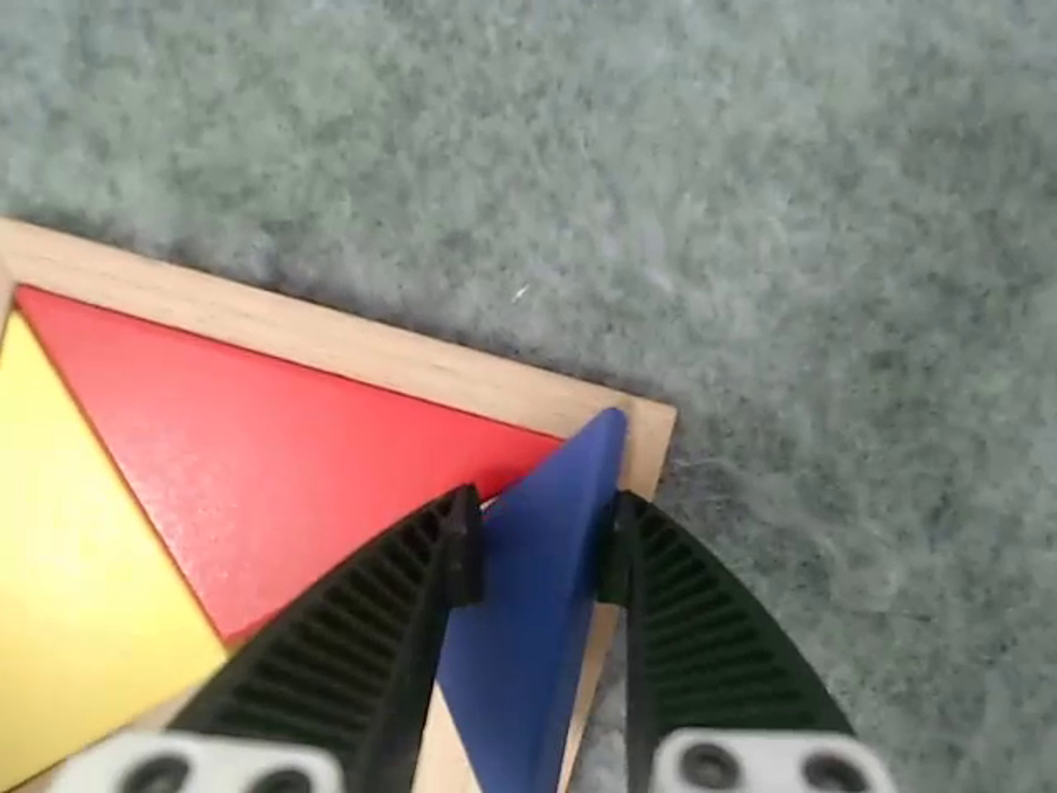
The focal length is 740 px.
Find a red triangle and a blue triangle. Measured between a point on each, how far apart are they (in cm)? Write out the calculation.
Red triangle: at (266, 466), depth: about 12.3 cm
Blue triangle: at (512, 653), depth: about 11.5 cm
Difference across the image: about 5.0 cm
Depth difference = 12.3 - 11.5 = 0.8 cm
Straight-line distance = sqrt(difference across the image^2 + depth difference^2) = sqrt(5.0^2 + 0.8^2) = 5.1 cm
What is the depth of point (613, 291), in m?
0.131
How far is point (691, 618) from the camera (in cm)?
9.6
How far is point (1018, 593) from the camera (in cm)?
13.7
